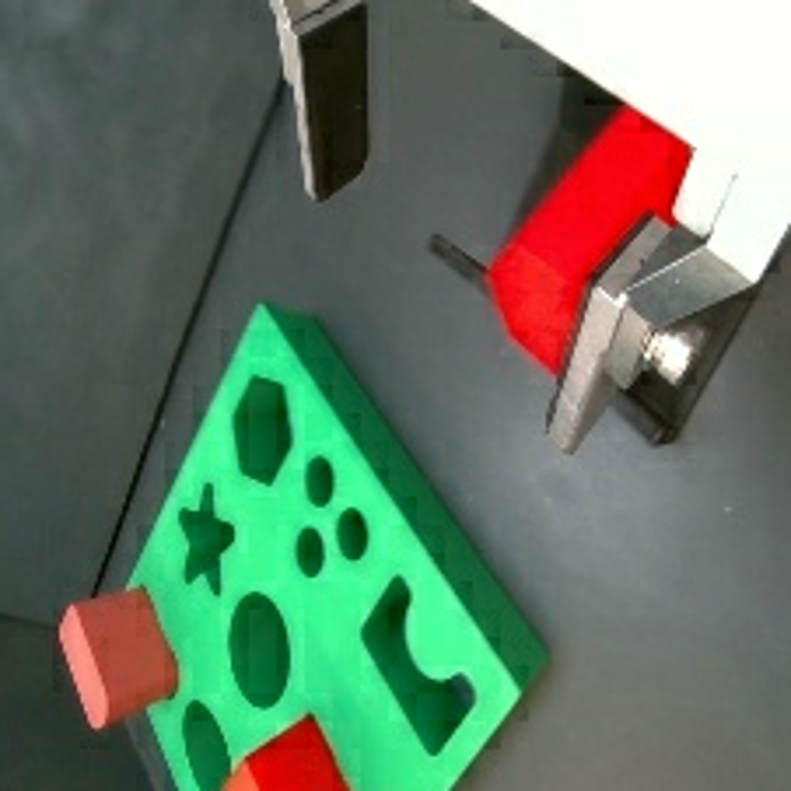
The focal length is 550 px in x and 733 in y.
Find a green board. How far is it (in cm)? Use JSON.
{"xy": [295, 565], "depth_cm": 32.4}
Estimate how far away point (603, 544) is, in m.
0.285
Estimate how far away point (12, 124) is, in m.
0.381
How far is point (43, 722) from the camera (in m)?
0.453
